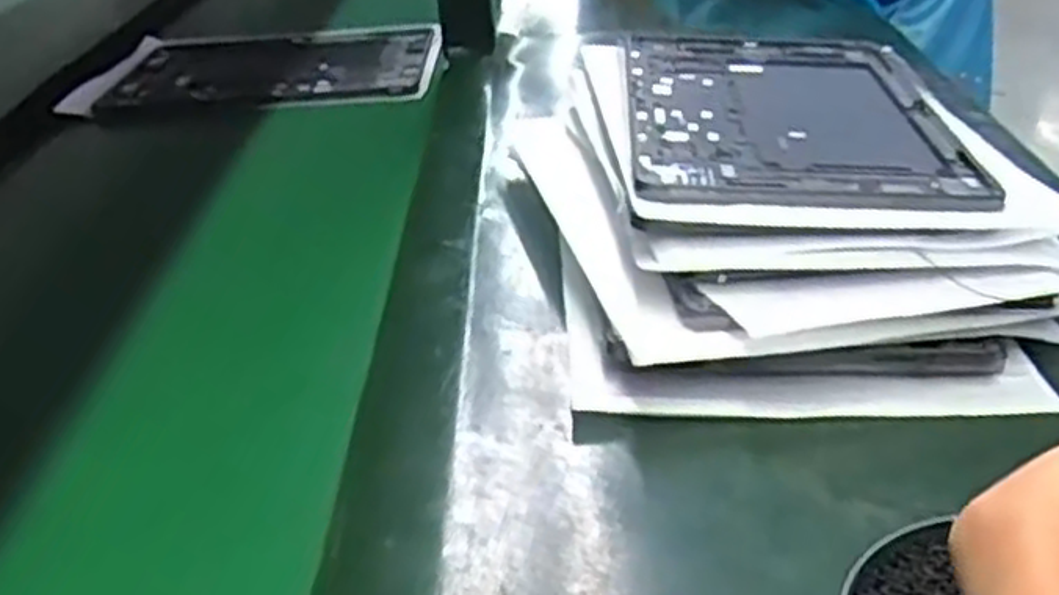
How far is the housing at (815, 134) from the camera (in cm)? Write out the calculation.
Edges: (632, 178), (1001, 188)
Actual size ≈ 20.8 cm
Apparent size = √((1001 − 632)² + (188 − 178)²) = 369 px
Focal length ≈ 1040 px
Depth = focal length × actual size / apparent size = 1040 × 20.8 / 369 = 58.6 cm
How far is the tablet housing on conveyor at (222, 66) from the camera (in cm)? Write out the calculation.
Edges: (80, 84), (439, 61)
Actual size ≈ 30.4 cm
Apparent size = √((439 − 80)² + (84 − 61)²) = 360 px
Depth = focal length × actual size / apparent size = 1040 × 30.4 / 360 = 87.8 cm
